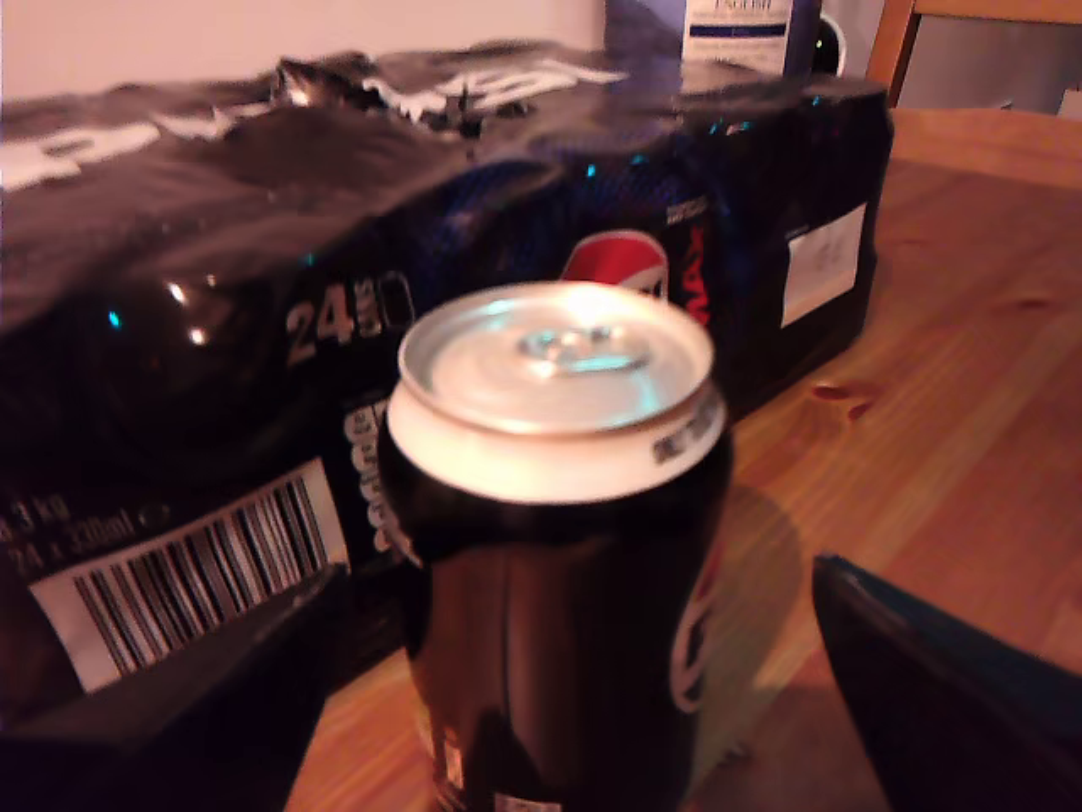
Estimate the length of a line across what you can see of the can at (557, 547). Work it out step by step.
True size: about 5.6 cm
Edge pixels: (399, 547), (721, 547)
Apparent size = 721 - 399 = 322 px
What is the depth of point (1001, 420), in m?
0.32
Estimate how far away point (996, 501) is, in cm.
27.5
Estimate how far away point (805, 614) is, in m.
0.23
